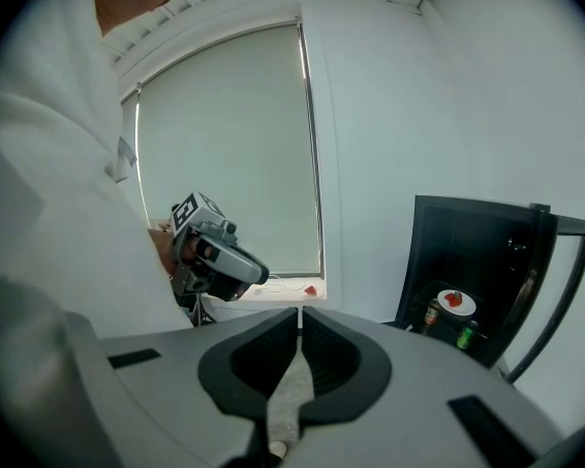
Which has the larger depth value, the spot at (297, 88) or the spot at (423, 308)? Answer in a sentence. Answer: Between the spot at (297, 88) and the spot at (423, 308), the one lying at greater depth is the spot at (297, 88).
what is distance of the spot at (385, 164) to the camera
Answer in a sentence. Answer: The spot at (385, 164) lies at roughly 720 mm from the camera.
Range to the spot at (408, 197)? Answer in a sentence. Answer: In camera coordinates, the spot at (408, 197) has a depth of 740 mm.
What distance is the spot at (378, 183) from the camera at? Answer in a sentence. Answer: The spot at (378, 183) lies at roughly 752 mm from the camera.
